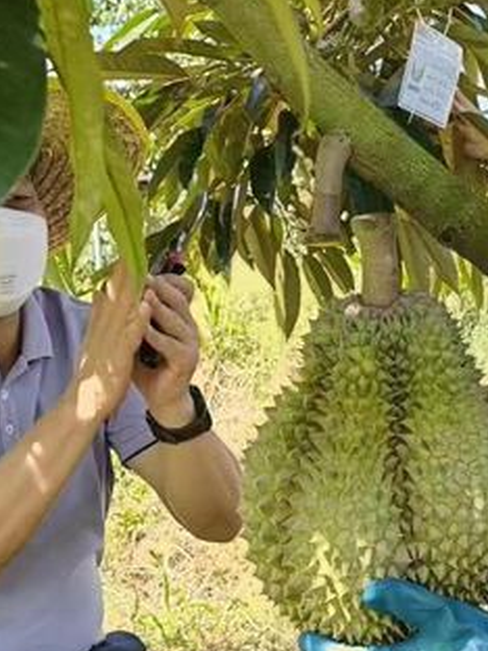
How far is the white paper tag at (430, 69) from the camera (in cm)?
159.9
